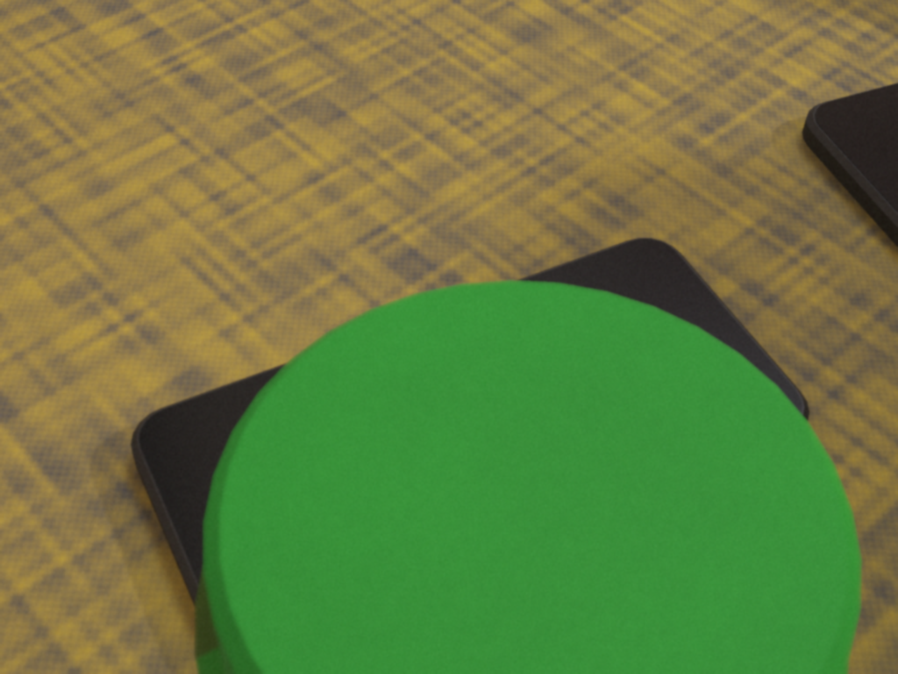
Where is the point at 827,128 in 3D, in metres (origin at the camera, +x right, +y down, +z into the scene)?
(0.105, -0.058, 0.353)

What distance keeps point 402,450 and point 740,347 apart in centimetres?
16.8

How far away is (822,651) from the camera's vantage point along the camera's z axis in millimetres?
133

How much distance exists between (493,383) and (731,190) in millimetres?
210

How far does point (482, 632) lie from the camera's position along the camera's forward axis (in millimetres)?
133

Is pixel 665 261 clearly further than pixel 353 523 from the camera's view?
Yes

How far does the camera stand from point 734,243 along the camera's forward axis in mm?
334

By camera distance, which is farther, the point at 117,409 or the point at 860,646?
the point at 117,409

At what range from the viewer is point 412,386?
0.507 feet

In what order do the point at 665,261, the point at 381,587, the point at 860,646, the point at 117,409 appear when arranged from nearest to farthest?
the point at 381,587 < the point at 860,646 < the point at 117,409 < the point at 665,261

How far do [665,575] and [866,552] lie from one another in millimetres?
151

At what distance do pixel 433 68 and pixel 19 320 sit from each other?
0.470 feet

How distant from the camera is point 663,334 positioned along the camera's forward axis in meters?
0.161

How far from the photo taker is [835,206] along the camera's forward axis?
1.128 feet

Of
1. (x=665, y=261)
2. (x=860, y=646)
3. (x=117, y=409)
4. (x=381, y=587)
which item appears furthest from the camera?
(x=665, y=261)

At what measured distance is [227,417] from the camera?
0.927ft

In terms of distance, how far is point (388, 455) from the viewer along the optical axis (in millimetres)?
148

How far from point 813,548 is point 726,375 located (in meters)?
0.025

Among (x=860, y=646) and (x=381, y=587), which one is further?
(x=860, y=646)

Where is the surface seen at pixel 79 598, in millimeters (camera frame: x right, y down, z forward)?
(-76, 53, 262)

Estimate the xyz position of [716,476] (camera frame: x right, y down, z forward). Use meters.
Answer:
(0.031, 0.016, 0.147)

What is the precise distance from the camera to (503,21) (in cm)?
39.6

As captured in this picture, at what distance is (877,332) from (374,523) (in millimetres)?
208
